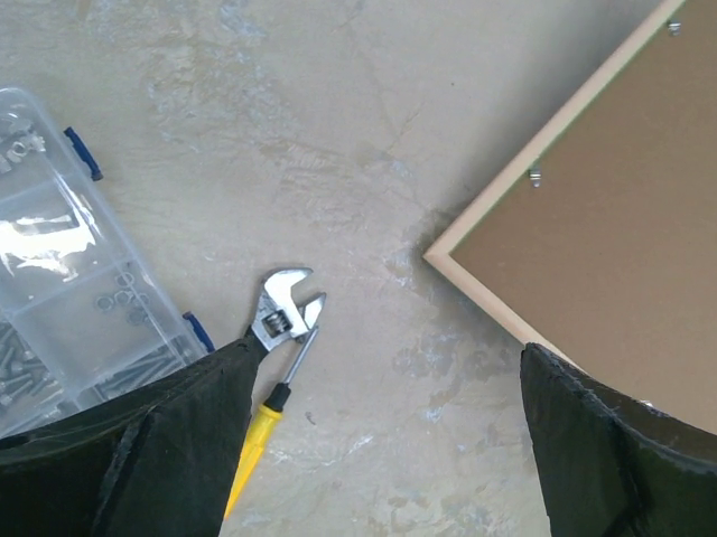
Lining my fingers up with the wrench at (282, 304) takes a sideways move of 8.5 cm left.
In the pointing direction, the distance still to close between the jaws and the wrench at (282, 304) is 12.9 cm.
